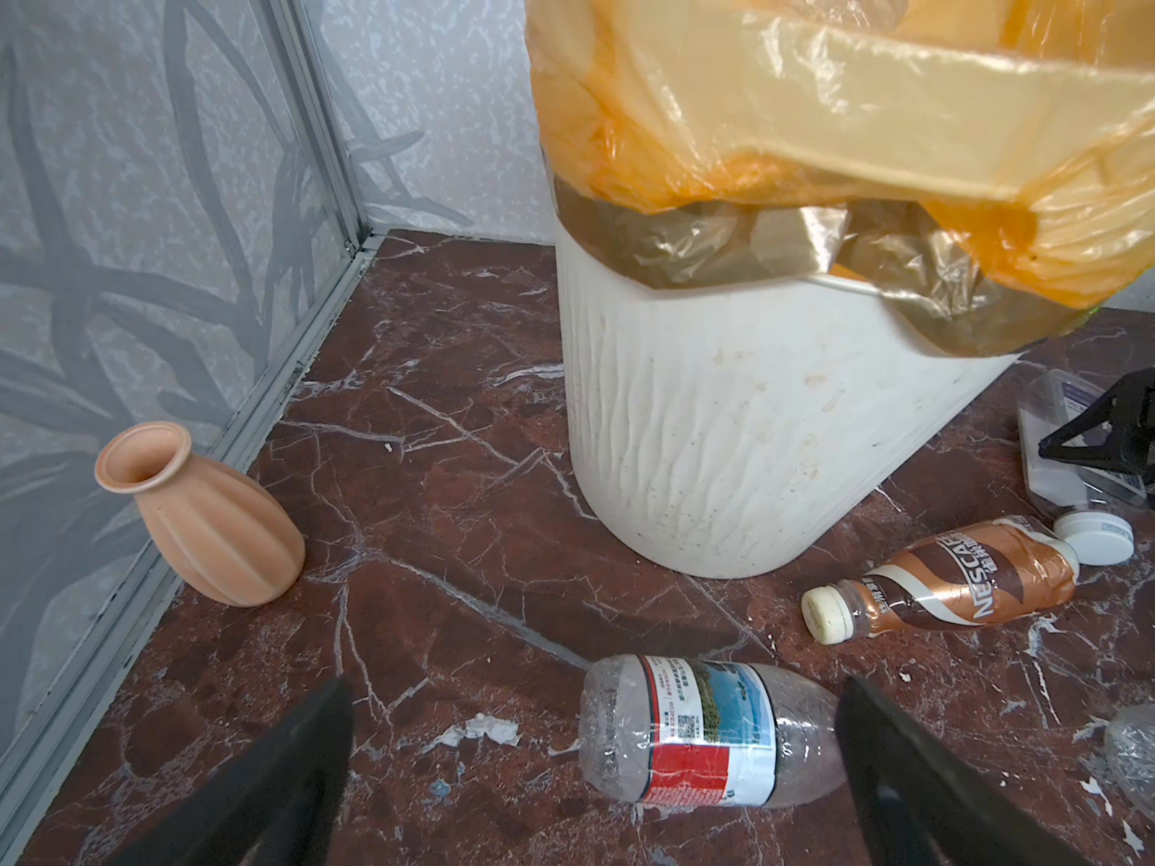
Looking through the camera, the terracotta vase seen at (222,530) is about 0.26 metres away.
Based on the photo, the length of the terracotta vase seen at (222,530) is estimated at 0.12 metres.
